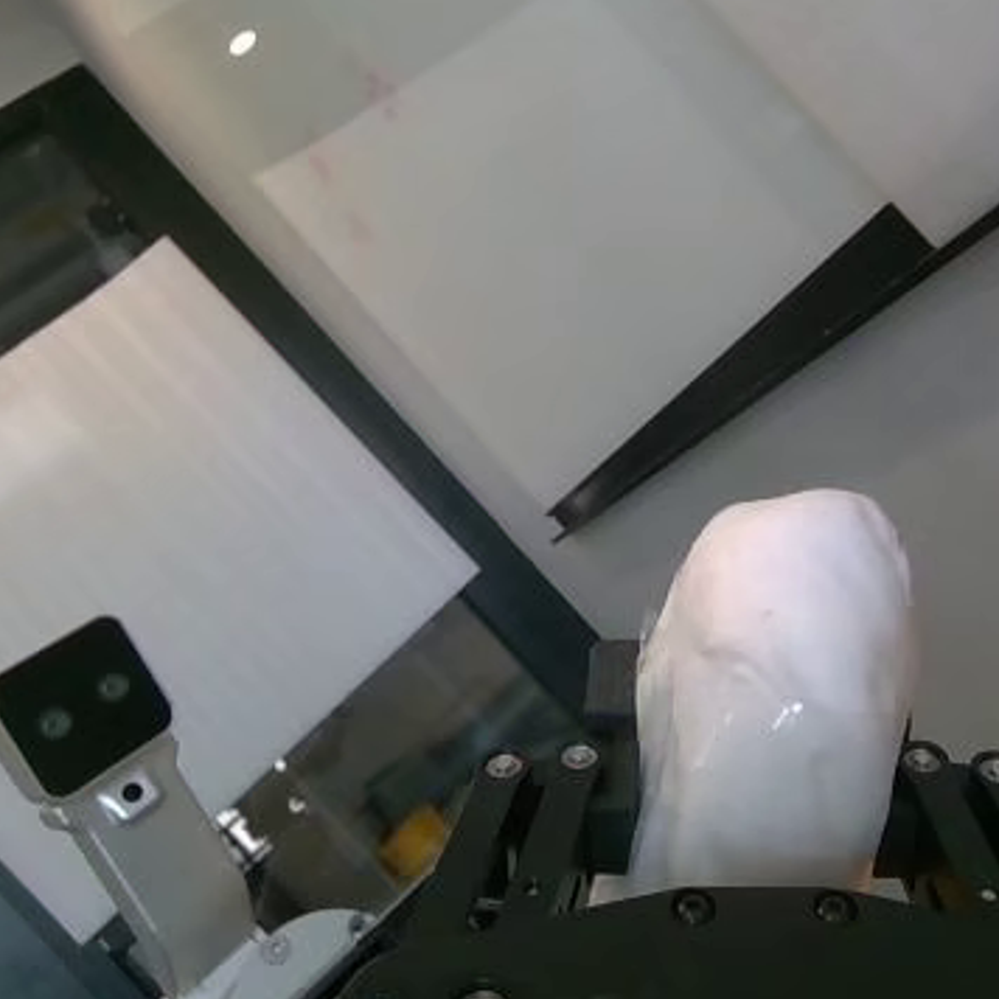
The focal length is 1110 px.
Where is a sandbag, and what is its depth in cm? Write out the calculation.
Position in the image: (784, 674)
Endpoints: (638, 684), (910, 693)
Apparent size = sqrt((910 - 638)**2 + (693 - 684)**2) = 272 px
Physical size ~ 3.6 cm
Distance from the camera = focal length * physical size / apparent size = 1110 * 3.6 / 272 = 14.7 cm
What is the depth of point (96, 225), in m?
2.362
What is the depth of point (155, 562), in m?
2.223
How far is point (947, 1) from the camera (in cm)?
59.8
